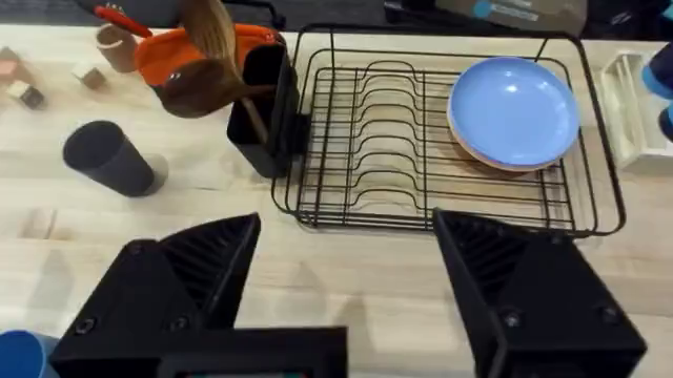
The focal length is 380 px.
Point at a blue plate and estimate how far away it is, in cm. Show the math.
Pixel: (512, 105)
Edges: (459, 79), (570, 145)
Size in pixels = √((570 - 459)² + (145 - 79)²) = 129 px
True size ≈ 17.4 cm
Depth = focal length × true size / size in pixels = 380 × 17.4 / 129 = 51.3 cm
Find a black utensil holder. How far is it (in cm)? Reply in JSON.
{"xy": [267, 68], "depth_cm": 53.8}
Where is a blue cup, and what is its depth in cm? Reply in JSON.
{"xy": [26, 347], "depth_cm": 42.3}
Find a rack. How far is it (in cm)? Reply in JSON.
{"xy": [384, 168], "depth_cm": 56.3}
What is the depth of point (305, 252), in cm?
51.7
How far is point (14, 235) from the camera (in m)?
0.541
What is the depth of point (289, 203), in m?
0.549
